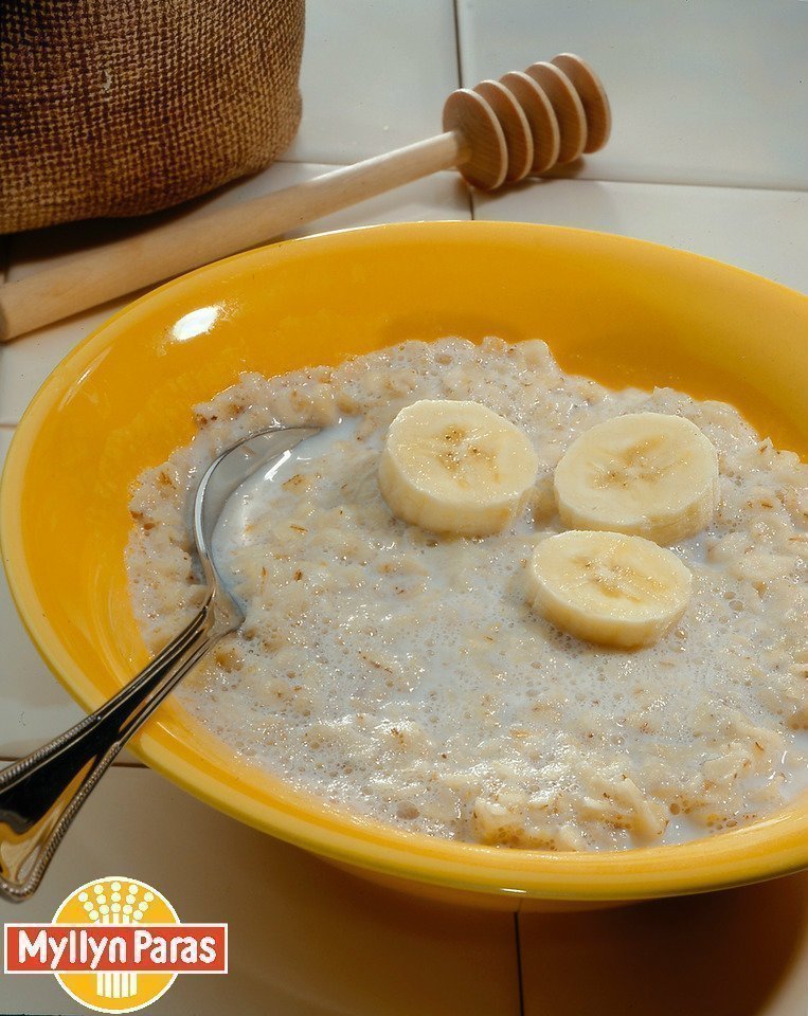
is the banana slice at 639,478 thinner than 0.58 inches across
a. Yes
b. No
b.
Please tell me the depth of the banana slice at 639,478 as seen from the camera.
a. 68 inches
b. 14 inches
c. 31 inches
b.
